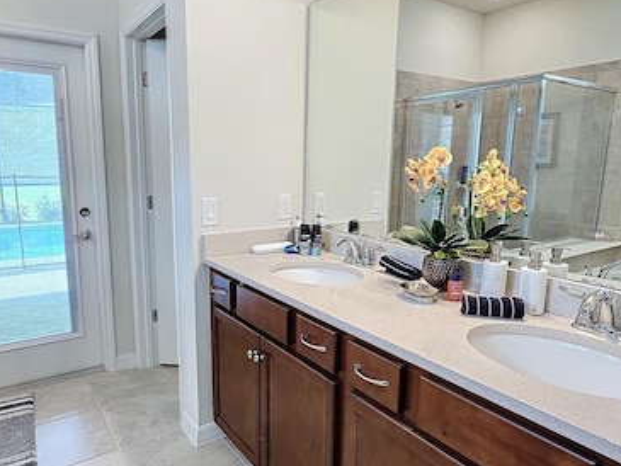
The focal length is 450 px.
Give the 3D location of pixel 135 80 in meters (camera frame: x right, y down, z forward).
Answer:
(-1.04, -0.89, 2.58)

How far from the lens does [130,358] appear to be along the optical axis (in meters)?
2.87

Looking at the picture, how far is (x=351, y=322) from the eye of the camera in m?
1.27

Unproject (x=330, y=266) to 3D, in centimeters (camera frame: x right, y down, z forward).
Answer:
(8, 15, 198)

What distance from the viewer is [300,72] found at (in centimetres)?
219

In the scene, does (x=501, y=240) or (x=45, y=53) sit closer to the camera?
(x=501, y=240)

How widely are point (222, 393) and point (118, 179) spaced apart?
1.48 meters

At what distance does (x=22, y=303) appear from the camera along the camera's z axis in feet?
8.34

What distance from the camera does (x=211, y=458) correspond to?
6.68 feet

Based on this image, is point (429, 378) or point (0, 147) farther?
point (0, 147)

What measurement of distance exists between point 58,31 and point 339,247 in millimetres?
1943

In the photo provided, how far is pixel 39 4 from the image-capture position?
2.34 metres

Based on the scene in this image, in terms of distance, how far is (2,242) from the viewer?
2.43m

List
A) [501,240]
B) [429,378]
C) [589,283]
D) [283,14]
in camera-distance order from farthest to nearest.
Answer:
[283,14]
[501,240]
[589,283]
[429,378]

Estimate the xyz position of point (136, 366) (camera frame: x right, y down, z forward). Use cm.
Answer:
(-115, 88, 287)

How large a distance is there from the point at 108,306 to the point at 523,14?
261 centimetres

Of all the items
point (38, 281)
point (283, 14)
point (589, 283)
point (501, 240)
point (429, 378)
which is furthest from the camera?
point (38, 281)

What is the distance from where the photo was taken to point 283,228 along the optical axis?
2232mm

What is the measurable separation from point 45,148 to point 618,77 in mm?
2649

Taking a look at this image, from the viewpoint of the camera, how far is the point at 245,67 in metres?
2.00

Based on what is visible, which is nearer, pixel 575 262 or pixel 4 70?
pixel 575 262

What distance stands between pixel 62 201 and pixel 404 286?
2083 millimetres

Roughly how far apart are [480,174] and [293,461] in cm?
120
